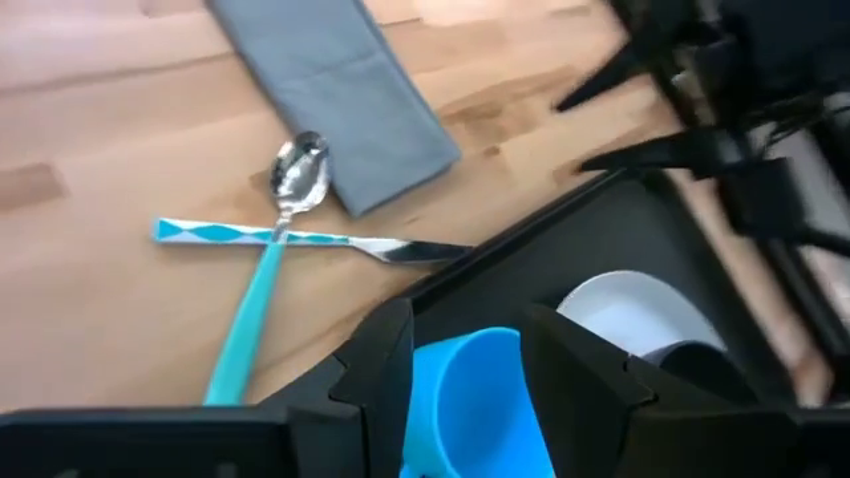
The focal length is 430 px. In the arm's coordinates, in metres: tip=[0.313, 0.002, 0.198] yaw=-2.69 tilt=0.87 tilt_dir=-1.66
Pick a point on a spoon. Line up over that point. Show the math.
Spoon: pixel (298, 173)
Going straight down, the gripper lands at: (281, 371)
Offset right in the picture: about -0.008 m (measured in the arm's xy plane; from this camera angle, the point appears right of the landing spot)
Offset up in the picture: about 0.130 m
Picture right, in the arm's axes = (cos(yaw), sin(yaw)) = (cos(-2.69), sin(-2.69)) = (-0.900, -0.436)
Picture up, in the arm's axes = (-sin(yaw), cos(yaw)) = (0.436, -0.900)
Move = offset right * picture right + offset up * picture up = -0.008 * (-0.900, -0.436) + 0.130 * (0.436, -0.900) = (0.064, -0.114) m
New position = tip + move = (0.313, 0.002) + (0.064, -0.114) = (0.377, -0.112) m
Length of the move = sqrt(0.064^2 + (-0.114)^2) = 0.131 m
Lined up before moving (within 0.02 m)? 0.131 >= 0.02, so no
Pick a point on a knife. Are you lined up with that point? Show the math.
Knife: pixel (397, 248)
Going straight down, the gripper lands at: (281, 371)
Offset right in the picture: about 0.073 m
Offset up in the picture: about 0.091 m
Picture right, in the arm's axes = (cos(yaw), sin(yaw)) = (cos(-2.69), sin(-2.69)) = (-0.900, -0.436)
Picture up, in the arm's axes = (-sin(yaw), cos(yaw)) = (0.436, -0.900)
Move = offset right * picture right + offset up * picture up = 0.073 * (-0.900, -0.436) + 0.091 * (0.436, -0.900) = (-0.026, -0.114) m
New position = tip + move = (0.313, 0.002) + (-0.026, -0.114) = (0.287, -0.112) m
Length of the move = sqrt((-0.026)^2 + (-0.114)^2) = 0.117 m
Lined up (within 0.02 m)? 0.117 >= 0.02, so no
